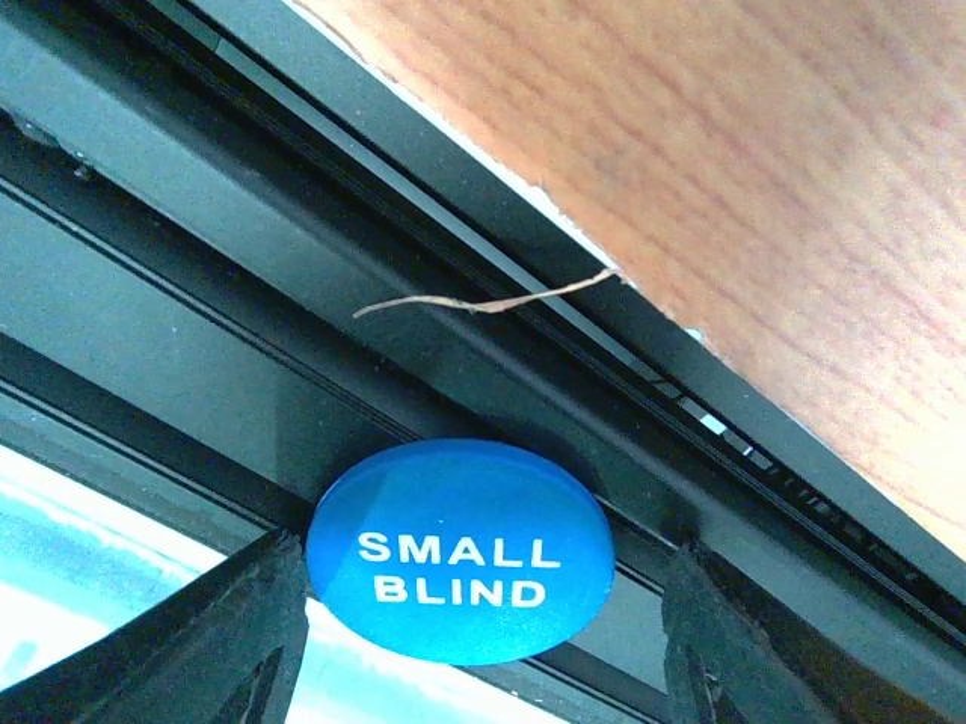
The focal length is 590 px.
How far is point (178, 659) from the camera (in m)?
0.056
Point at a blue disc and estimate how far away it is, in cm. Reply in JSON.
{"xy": [458, 551], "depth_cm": 8.7}
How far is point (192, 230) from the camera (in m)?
0.071
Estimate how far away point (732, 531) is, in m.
0.092
